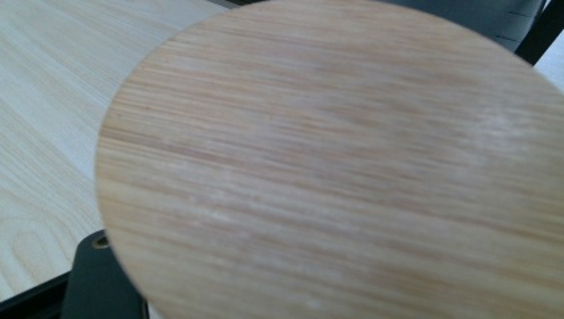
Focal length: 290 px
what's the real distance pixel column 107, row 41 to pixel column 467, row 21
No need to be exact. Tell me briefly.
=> The distance is about 26 cm.
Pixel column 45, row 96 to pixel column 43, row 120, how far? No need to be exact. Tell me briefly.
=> ~2 cm
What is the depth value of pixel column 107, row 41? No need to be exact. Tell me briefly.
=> About 21 cm.
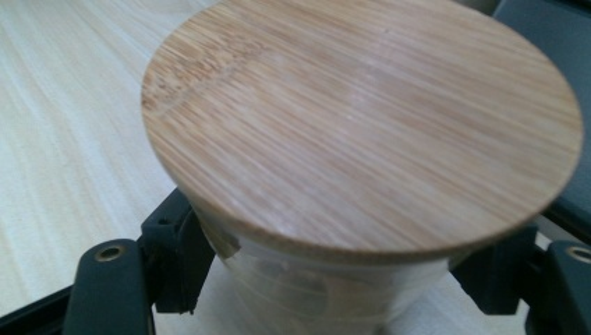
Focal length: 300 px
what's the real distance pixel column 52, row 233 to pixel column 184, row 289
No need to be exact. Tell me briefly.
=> The distance is about 9 cm.
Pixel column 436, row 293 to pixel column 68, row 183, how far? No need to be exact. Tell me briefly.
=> ~16 cm
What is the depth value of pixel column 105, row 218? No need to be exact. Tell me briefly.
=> About 12 cm.
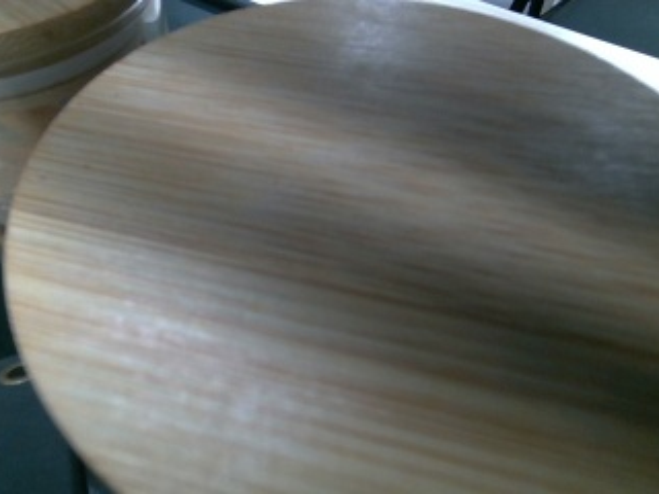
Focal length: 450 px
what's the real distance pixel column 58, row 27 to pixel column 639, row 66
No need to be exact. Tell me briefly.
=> The distance is about 32 cm.
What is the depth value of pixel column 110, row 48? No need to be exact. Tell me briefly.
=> About 7 cm.
